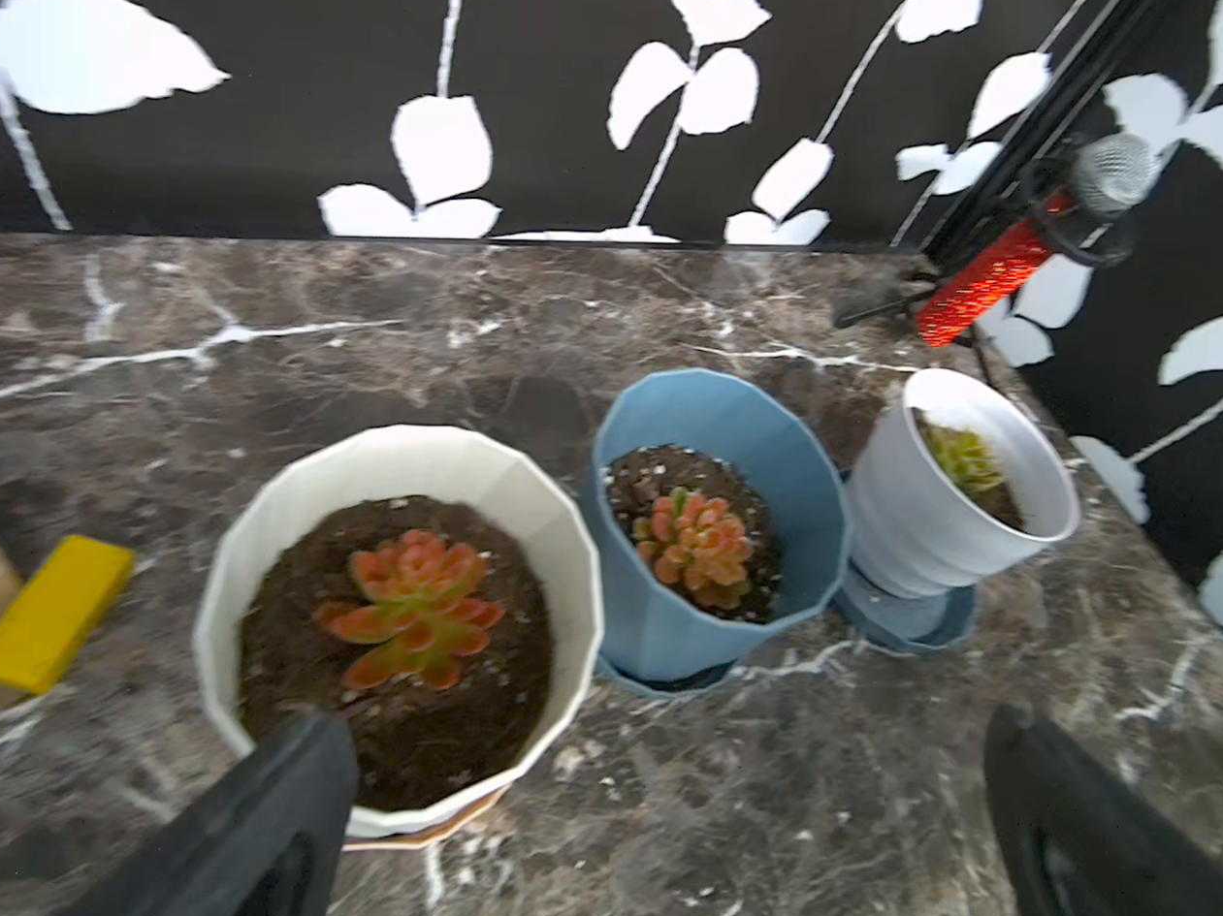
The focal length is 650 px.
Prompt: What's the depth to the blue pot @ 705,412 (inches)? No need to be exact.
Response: 15

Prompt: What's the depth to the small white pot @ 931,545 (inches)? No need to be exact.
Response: 16

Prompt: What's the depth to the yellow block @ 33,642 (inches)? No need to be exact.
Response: 11

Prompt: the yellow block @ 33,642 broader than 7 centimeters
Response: no

